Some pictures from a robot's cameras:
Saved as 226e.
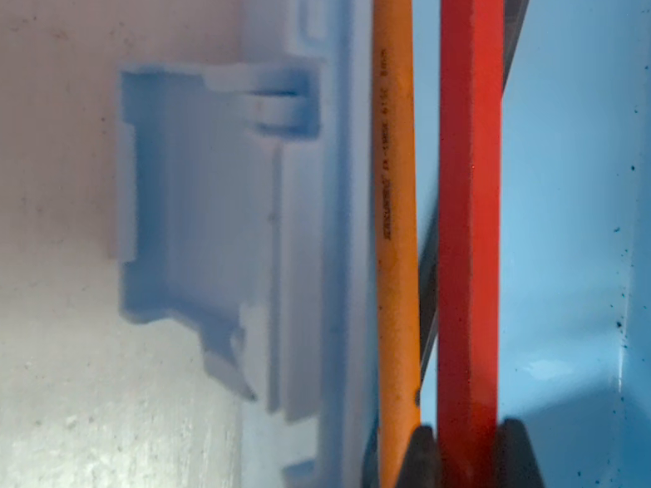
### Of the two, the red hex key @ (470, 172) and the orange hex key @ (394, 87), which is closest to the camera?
the red hex key

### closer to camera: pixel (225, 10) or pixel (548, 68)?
pixel (225, 10)

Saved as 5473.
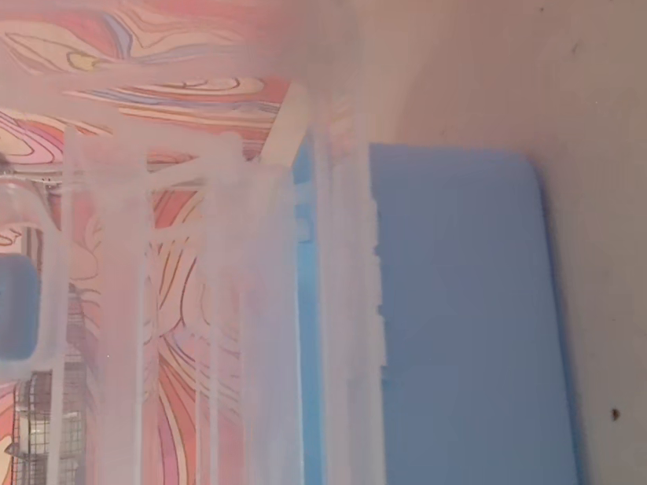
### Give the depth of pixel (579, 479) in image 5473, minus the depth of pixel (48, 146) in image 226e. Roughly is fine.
5cm

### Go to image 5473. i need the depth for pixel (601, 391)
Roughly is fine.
17cm

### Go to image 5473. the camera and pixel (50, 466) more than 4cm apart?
yep

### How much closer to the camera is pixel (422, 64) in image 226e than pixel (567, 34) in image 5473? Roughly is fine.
5cm

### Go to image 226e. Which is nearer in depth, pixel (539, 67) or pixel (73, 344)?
pixel (73, 344)

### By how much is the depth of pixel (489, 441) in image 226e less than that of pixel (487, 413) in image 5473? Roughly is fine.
8cm

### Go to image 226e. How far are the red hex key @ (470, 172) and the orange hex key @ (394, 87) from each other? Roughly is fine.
6cm

